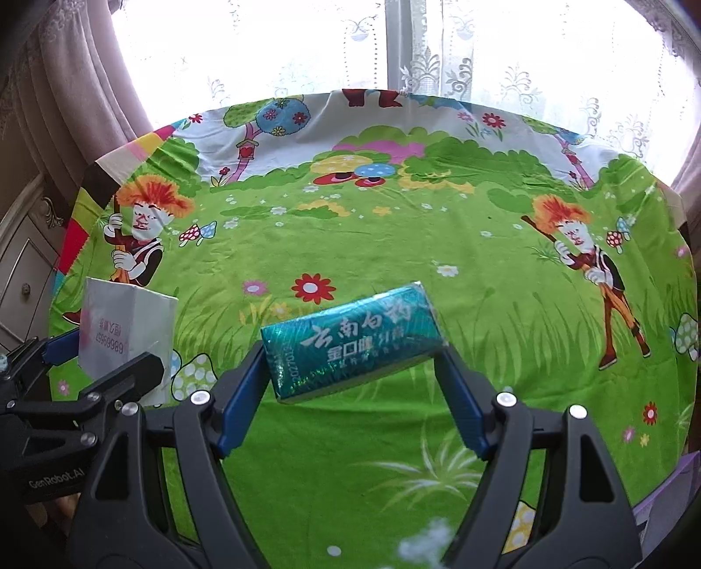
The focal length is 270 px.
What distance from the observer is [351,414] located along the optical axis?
0.176 m

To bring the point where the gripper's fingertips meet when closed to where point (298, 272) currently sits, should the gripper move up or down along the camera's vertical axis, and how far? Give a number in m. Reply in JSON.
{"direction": "up", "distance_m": 0.036}

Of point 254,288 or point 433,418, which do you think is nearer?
point 433,418

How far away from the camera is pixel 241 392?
0.080m

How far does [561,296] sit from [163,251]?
1.578 feet

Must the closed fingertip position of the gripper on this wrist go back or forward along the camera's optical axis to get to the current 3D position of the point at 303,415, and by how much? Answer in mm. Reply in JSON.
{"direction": "forward", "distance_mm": 48}

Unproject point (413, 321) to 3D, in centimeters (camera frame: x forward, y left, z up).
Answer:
(10.2, -2.3, -1.9)

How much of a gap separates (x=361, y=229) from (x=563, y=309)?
23.3cm

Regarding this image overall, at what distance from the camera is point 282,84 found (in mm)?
465

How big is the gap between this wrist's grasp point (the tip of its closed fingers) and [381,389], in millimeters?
79

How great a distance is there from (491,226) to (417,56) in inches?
14.87

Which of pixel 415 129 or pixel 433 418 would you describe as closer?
pixel 433 418

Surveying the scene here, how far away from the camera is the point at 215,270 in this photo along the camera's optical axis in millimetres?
267

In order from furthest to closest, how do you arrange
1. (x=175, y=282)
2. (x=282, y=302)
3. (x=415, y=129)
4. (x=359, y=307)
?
(x=415, y=129)
(x=175, y=282)
(x=282, y=302)
(x=359, y=307)

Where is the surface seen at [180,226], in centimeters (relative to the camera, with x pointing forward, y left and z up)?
(32.3, 24.9, 6.5)

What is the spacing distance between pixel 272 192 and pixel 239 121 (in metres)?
0.220

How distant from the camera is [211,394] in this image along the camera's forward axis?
0.073m

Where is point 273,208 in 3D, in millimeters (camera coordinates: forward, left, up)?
(321, 102, 79)

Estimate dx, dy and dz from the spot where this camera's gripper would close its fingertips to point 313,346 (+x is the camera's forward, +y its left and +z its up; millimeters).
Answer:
(-32, 16, 9)

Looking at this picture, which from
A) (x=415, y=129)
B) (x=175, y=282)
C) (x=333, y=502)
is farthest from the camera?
(x=415, y=129)

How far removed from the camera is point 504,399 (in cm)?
7.0

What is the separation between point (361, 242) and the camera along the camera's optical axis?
27.6 centimetres

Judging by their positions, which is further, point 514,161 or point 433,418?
point 514,161

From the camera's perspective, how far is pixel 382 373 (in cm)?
10.4

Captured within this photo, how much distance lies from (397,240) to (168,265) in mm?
278

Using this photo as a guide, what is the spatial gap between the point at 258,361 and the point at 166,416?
44mm

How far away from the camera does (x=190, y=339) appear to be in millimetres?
217
